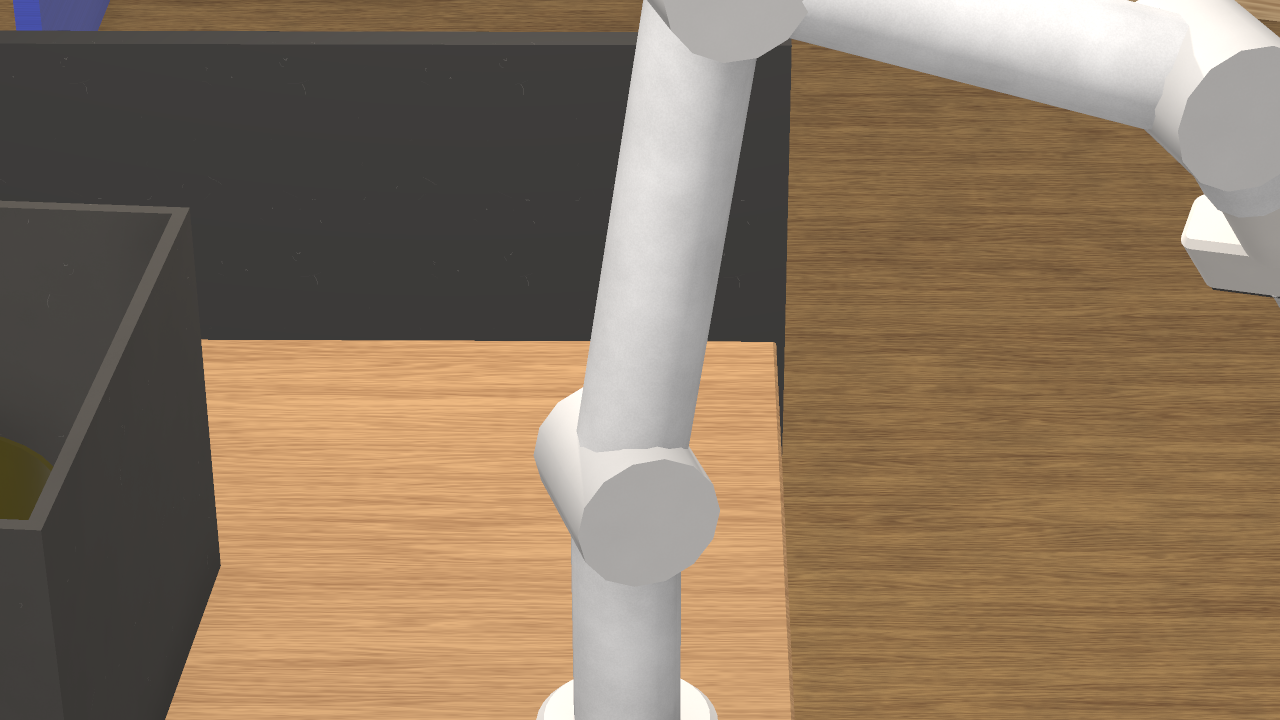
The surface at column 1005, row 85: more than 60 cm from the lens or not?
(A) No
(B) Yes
(B) Yes
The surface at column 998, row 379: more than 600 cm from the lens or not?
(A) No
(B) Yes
(A) No
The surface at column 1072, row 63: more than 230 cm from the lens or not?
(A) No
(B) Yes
(A) No
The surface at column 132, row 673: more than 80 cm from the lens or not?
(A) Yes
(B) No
(A) Yes
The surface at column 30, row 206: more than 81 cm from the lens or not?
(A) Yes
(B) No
(A) Yes
